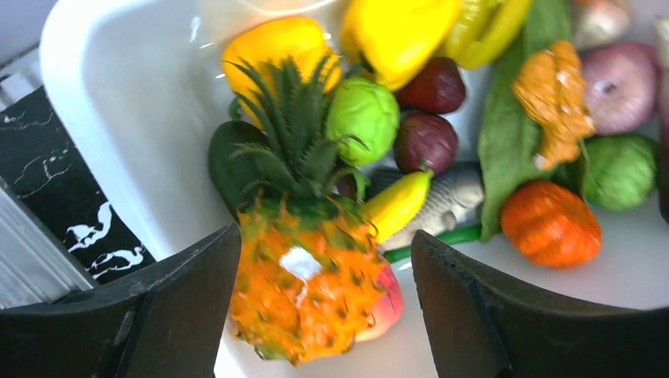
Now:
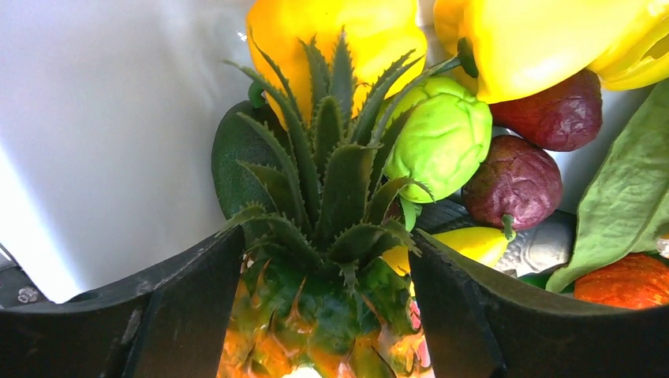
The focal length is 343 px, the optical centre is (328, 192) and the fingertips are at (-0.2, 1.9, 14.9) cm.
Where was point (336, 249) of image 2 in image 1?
[305, 172]
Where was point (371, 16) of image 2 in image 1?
[296, 44]
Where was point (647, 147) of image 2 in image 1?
[504, 100]
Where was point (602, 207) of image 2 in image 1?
[492, 147]
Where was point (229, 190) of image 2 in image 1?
[225, 179]
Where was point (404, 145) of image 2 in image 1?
[337, 120]
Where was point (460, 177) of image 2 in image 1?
[382, 138]
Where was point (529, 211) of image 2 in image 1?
[436, 153]
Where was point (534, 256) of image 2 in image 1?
[460, 196]
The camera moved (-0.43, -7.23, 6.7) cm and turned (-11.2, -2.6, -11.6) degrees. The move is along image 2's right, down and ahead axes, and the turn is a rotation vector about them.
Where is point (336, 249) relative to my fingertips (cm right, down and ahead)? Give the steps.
Same point in image 1: (305, 172)
Lens distortion: small
Without the rotation = (305, 172) rotated by (11.2, 2.6, 11.6) degrees = (332, 101)
Parallax in y = 101 - 249 = -148 px
Pixels from centre = 101 - 192 = -91 px
Depth = (focal length × move down - pixels from centre × move ahead) / parallax = (343 × (-7.23) - (-91) × 6.7) / (-148) = (-2479.89 - (-609.7)) / (-148) = -1870.19 / (-148) = 12.6 cm
Right of the camera = (x - centre x) × depth / focal length = (336 - 328) × 12.6 / 343 = 0.3 cm
Down from the camera = (y - centre y) × depth / focal length = (249 - 192) × 12.6 / 343 = 2.1 cm
From the fingertips = (right, down, depth) - fingertips = (0.3, 2.1, 12.6) - (-0.2, 1.9, 14.9) = (0.5, 0.2, -2.3) cm
Between the fingers? maybe
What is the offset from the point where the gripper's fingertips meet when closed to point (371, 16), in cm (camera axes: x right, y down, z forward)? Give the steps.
Same point in image 1: (296, 44)
Lens distortion: small
Without the rotation = (296, 44) rotated by (11.2, 2.6, 11.6) degrees = (350, -46)
Parallax in y = -46 - 16 = -62 px
Pixels from centre = -46 - 192 = -238 px
Depth = (focal length × move down - pixels from centre × move ahead) / parallax = (343 × (-7.23) - (-238) × 6.7) / (-62) = (-2479.89 - (-1594.6)) / (-62) = -885.29 / (-62) = 14.3 cm
Right of the camera = (x - centre x) × depth / focal length = (371 - 328) × 14.3 / 343 = 1.8 cm
Down from the camera = (y - centre y) × depth / focal length = (16 - 192) × 14.3 / 343 = -7.3 cm
From the fingertips = (right, down, depth) - fingertips = (1.8, -7.3, 14.3) - (-0.2, 1.9, 14.9) = (2.0, -9.2, -0.6) cm
Between the fingers? no
